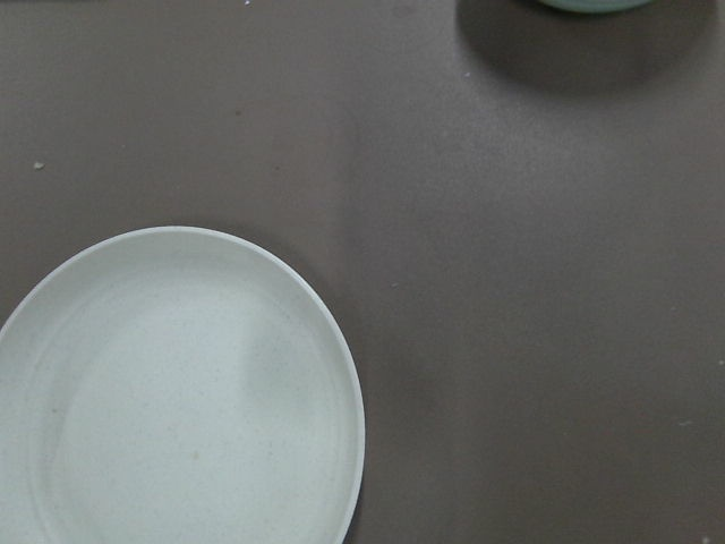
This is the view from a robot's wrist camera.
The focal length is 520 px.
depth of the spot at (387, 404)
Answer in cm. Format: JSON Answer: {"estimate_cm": 25.8}
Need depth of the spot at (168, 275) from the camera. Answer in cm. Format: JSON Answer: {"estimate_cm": 28.3}
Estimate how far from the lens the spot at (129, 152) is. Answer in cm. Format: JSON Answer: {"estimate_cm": 31.3}
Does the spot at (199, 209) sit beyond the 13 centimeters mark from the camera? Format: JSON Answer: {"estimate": true}
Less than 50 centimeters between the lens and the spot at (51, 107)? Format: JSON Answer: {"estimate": true}
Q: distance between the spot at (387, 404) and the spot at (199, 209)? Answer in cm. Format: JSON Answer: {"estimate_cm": 15.1}
